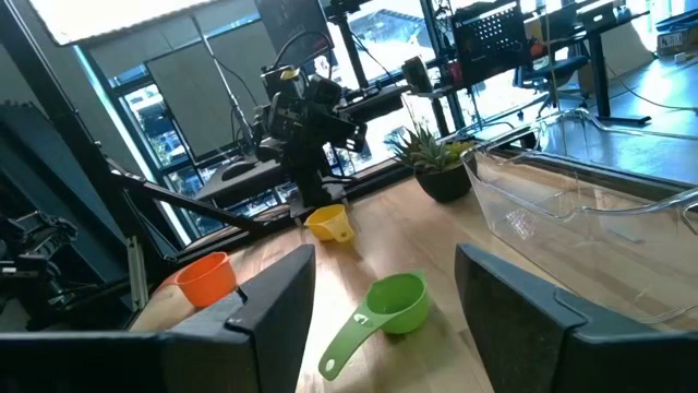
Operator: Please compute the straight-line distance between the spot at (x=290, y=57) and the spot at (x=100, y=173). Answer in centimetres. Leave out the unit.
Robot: 88.7
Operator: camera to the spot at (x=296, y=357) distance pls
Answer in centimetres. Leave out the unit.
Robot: 8.4
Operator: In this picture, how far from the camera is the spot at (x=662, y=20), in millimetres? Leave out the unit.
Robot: 3530
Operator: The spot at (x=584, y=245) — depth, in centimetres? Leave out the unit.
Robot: 29.1
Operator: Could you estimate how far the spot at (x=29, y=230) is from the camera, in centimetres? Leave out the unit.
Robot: 75.0
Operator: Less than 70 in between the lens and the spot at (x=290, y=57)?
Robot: Yep.
